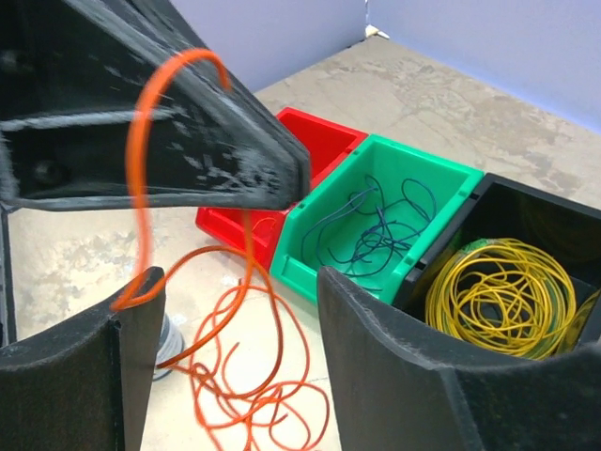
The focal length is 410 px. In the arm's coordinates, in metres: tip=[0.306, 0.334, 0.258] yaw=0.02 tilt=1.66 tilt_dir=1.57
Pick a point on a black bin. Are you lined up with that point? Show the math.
Black bin: pixel (583, 235)
Spot straight below the gripper: (239, 273)
Gap right in the image ≈ 0.244 m
Gap up in the image ≈ 0.135 m
Image right, in the arm's axes = (cos(yaw), sin(yaw)) = (cos(0.02), sin(0.02)) = (1.000, 0.020)
Image up, in the arm's axes = (-sin(yaw), cos(yaw)) = (-0.020, 1.000)
Move = gap right × image right + gap up × image up = 0.244 × (1.000, 0.020) + 0.135 × (-0.020, 1.000) = (0.241, 0.140) m
New position = tip + move = (0.306, 0.334) + (0.241, 0.140) = (0.547, 0.474) m
Length of the move = √(0.241² + 0.140²) = 0.279 m
Lined up (within 0.02 m)? 0.279 ≥ 0.02, so no
